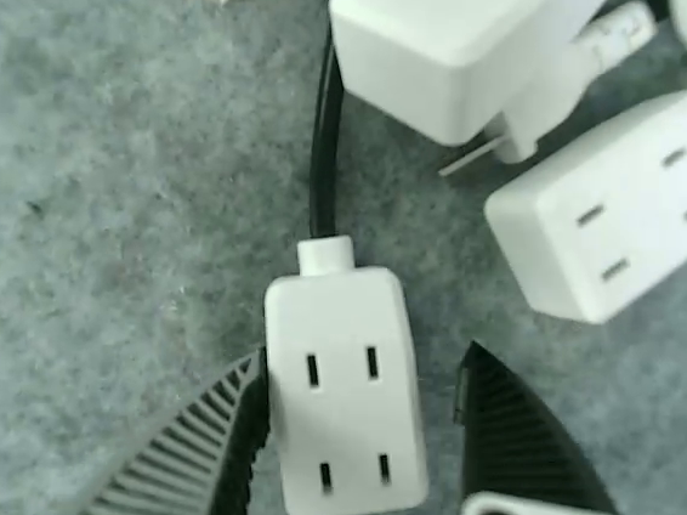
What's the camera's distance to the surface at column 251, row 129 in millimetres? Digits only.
108
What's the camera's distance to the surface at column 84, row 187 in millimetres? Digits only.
107
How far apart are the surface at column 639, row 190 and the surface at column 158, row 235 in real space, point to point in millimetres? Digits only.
93
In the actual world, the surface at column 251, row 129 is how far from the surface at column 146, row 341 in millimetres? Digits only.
50
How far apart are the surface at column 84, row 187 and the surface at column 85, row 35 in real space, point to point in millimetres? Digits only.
28
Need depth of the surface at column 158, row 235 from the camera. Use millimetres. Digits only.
111
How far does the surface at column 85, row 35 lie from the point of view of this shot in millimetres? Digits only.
100
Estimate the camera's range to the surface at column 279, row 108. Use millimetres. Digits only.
108
